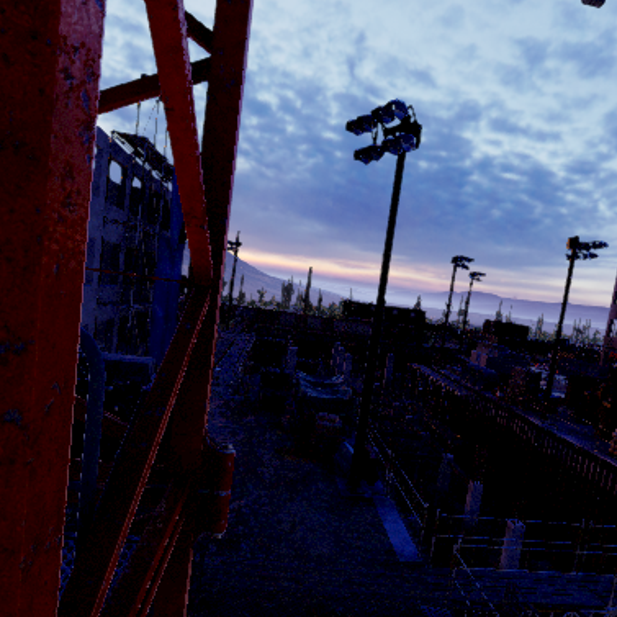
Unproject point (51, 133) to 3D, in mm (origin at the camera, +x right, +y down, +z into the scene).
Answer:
(-338, -228, 770)

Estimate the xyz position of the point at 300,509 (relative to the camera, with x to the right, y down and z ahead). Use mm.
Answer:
(-184, 5688, 14284)

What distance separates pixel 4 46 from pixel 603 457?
28.2 m

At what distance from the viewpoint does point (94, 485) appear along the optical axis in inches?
63.3

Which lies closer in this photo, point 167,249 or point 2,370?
point 2,370

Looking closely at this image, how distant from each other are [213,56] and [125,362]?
1746cm

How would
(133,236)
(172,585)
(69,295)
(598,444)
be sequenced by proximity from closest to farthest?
(69,295) < (172,585) < (598,444) < (133,236)

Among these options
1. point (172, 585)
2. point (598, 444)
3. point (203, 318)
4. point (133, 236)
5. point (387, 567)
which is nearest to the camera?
point (203, 318)

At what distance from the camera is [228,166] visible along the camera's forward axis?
3.06m

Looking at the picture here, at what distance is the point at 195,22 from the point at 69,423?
275 centimetres

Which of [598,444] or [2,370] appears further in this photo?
[598,444]

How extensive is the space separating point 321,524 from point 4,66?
1412 cm

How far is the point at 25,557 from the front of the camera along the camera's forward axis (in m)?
0.80

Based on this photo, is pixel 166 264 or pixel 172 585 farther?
pixel 166 264

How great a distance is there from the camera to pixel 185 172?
7.30 ft

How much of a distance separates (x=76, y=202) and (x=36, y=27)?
0.23m

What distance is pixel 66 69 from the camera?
0.80m

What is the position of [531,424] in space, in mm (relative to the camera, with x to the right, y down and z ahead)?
(13758, 7229, 30379)

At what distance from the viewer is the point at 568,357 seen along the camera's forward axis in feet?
204

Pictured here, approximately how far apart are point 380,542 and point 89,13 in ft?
44.9

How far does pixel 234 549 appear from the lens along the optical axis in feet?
38.5

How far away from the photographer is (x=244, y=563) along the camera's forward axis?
11.1 metres

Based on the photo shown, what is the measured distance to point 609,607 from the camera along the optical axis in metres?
10.4
